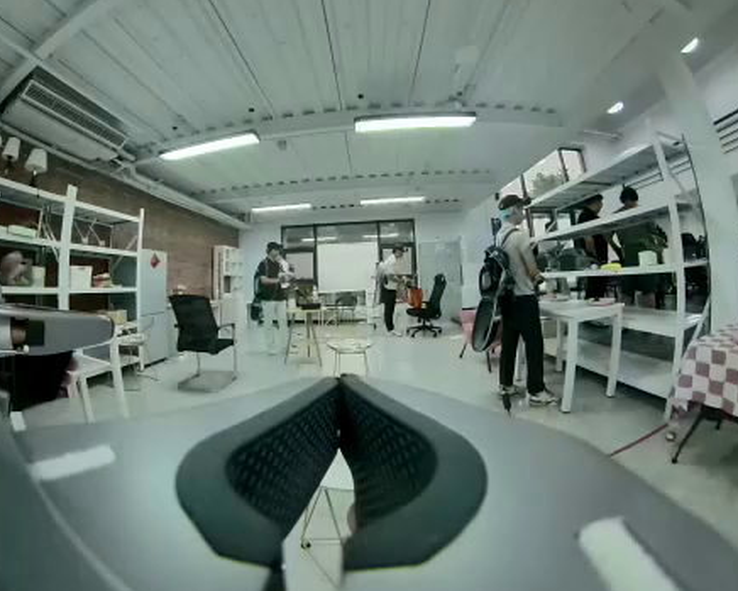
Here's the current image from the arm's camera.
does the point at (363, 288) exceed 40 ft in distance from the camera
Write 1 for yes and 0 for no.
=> 0
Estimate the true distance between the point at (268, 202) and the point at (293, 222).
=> approx. 3.1 ft
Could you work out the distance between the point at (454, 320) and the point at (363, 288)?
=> approx. 9.5 ft
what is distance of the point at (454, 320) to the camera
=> approx. 25.0 ft
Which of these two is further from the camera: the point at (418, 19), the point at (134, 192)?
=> the point at (134, 192)
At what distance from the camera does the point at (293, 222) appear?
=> approx. 22.6 ft
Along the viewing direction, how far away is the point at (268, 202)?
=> approx. 20.4 ft
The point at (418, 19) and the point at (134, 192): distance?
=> approx. 19.2 ft
